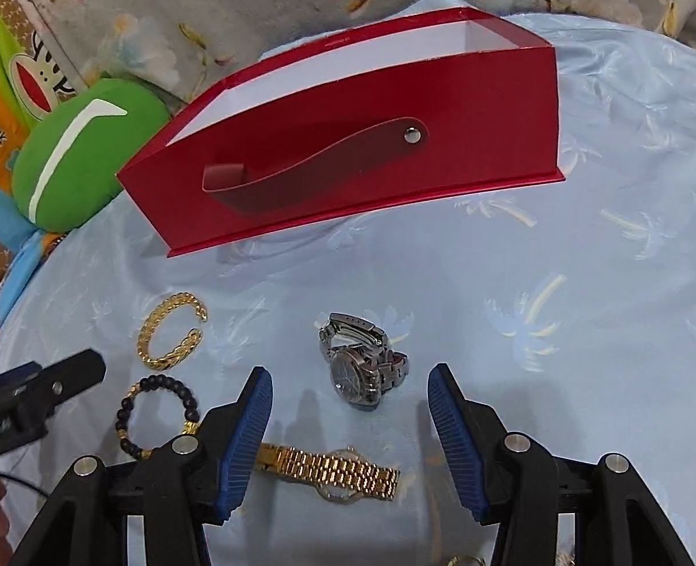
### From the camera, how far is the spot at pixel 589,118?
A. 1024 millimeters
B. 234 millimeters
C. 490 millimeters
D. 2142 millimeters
B

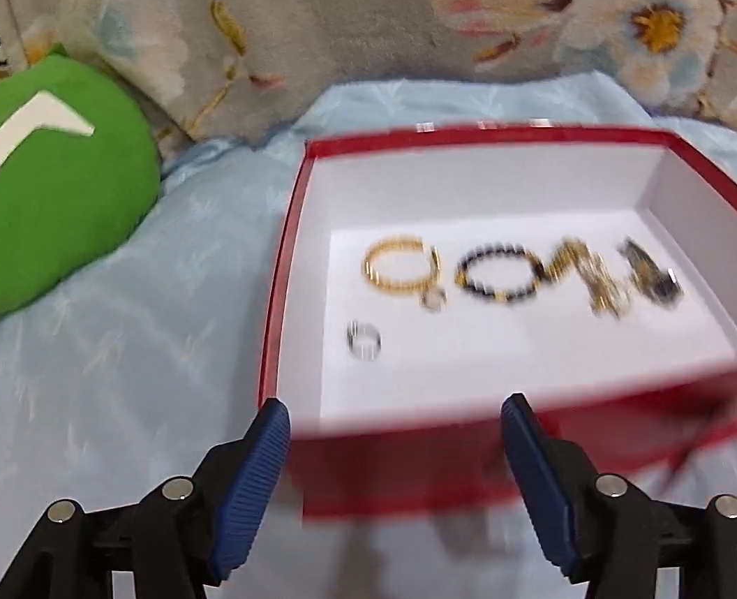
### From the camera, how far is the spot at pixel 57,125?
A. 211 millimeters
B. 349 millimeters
B

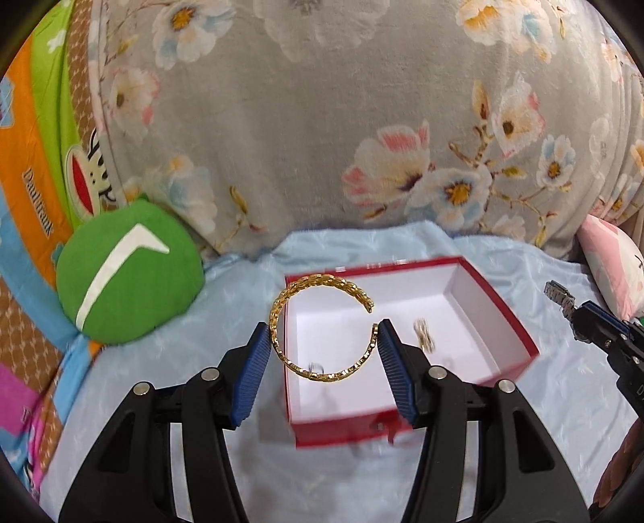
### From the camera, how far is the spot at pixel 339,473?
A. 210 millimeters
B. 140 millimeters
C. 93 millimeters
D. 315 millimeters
A

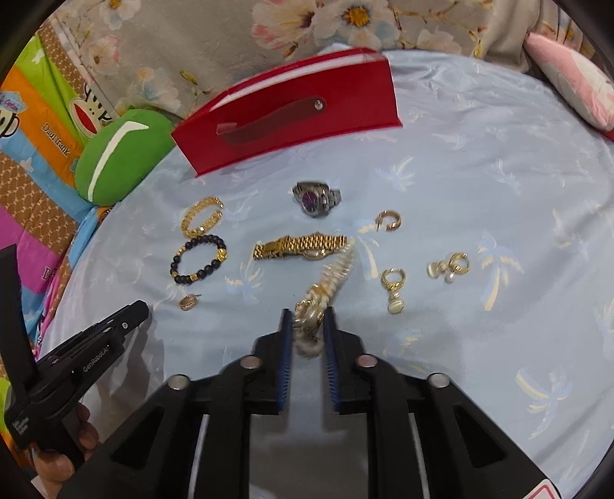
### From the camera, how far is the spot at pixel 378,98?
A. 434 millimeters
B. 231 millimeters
B

